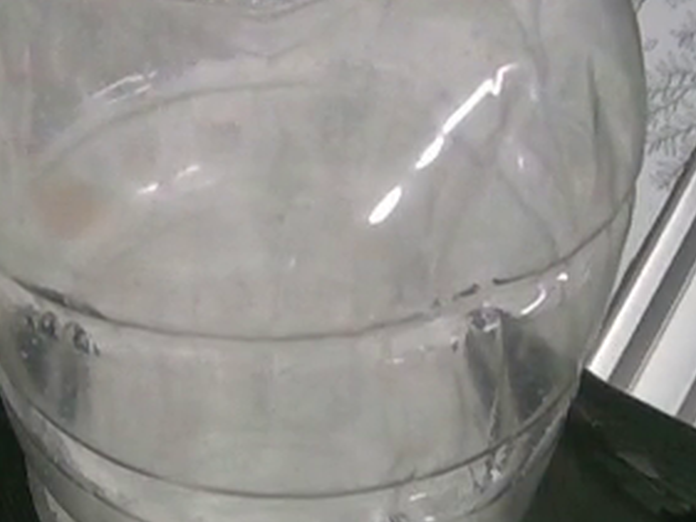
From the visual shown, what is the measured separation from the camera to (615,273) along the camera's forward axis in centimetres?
33.1

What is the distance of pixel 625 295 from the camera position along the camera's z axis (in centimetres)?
32.9

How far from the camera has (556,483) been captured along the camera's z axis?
0.344 ft

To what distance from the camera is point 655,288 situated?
0.33 meters

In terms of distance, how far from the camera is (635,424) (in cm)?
9.8

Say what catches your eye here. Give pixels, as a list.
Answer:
- clear unlabelled bottle (300, 352)

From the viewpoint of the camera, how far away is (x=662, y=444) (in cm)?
9.4

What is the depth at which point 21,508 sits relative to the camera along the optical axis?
116 millimetres
